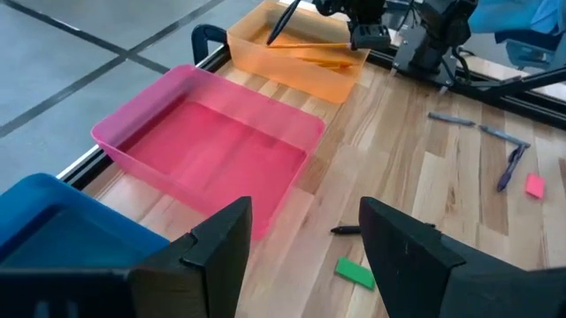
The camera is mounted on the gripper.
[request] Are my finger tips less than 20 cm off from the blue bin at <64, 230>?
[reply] no
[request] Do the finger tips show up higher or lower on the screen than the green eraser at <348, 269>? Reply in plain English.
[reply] The finger tips are higher in the shot.
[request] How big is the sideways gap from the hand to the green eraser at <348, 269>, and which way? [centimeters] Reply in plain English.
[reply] The side offset from the fingertips to the green eraser at <348, 269> works out to 7 cm to the right.
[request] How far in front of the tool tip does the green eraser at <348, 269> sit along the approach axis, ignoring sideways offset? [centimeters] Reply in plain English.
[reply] To be level with the green eraser at <348, 269>, the gripper must still advance 18 cm.
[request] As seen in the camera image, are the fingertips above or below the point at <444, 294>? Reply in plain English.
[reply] In the camera image, the fingertips are above the point at <444, 294>.
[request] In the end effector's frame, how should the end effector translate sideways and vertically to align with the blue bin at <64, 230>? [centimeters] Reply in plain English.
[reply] To center the blue bin at <64, 230> on the tool axis, the gripper moves 27 cm to the left and 14 cm down.
